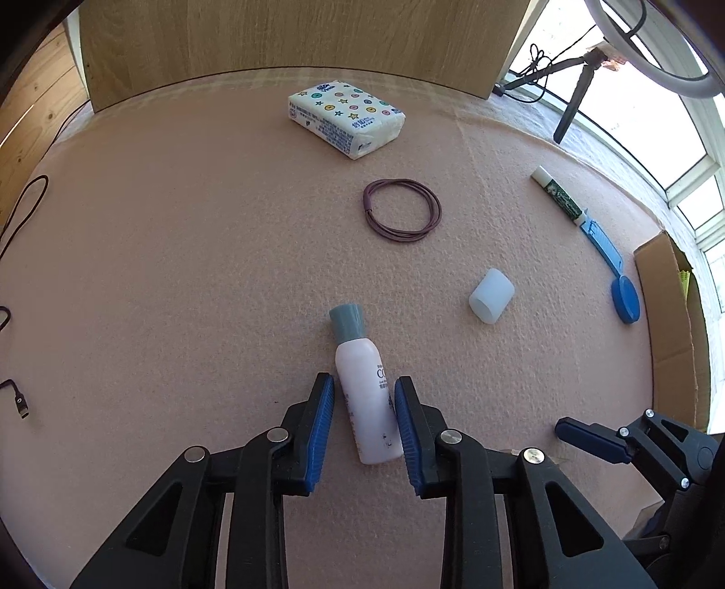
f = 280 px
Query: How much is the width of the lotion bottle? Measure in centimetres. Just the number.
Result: 2.0
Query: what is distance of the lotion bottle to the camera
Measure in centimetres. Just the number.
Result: 12.3
